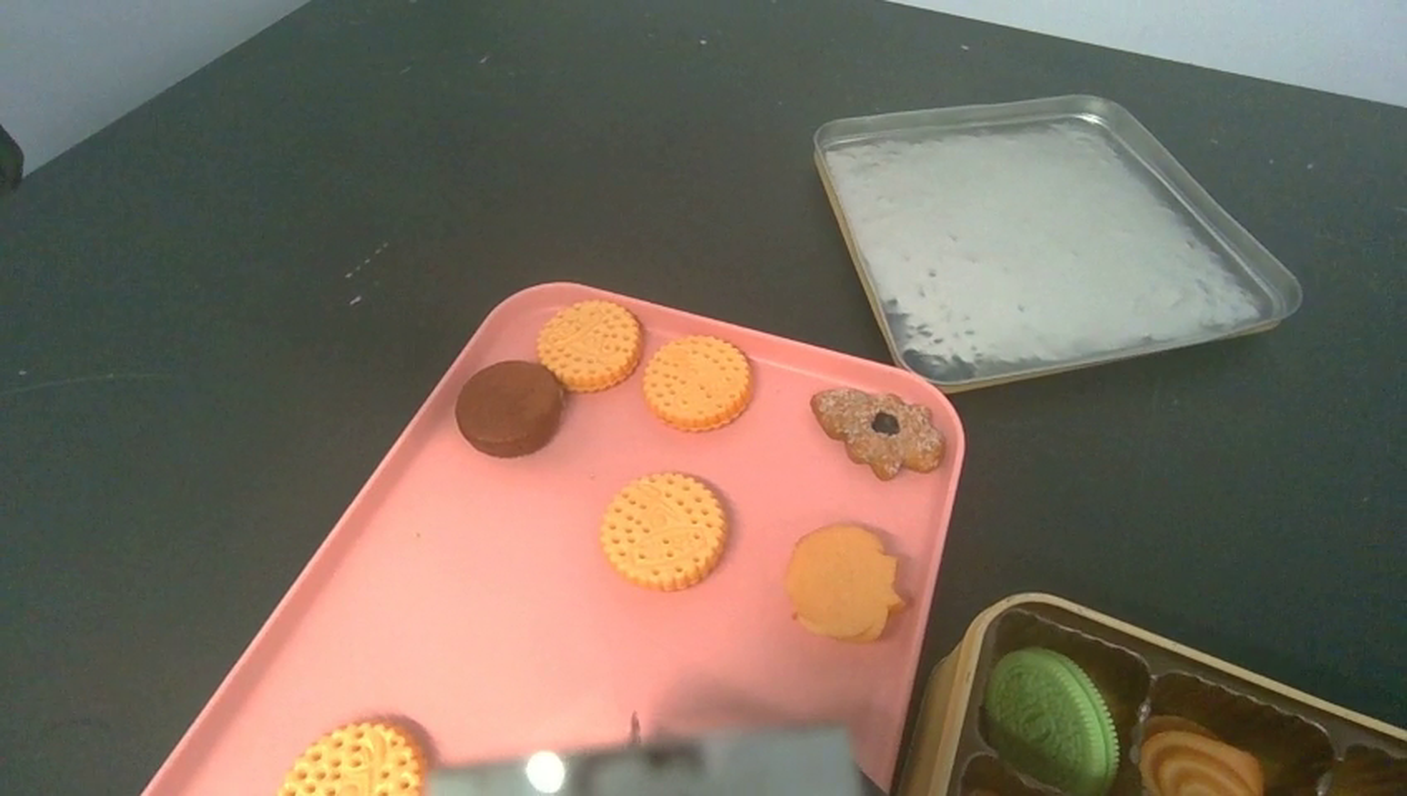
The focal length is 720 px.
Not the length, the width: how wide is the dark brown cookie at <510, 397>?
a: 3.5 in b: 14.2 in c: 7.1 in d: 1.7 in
d
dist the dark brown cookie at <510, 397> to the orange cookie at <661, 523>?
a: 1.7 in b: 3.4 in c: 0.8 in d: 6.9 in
b
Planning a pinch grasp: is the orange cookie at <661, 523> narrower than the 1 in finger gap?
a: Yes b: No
b
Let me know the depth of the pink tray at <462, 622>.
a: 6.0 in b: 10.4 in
b
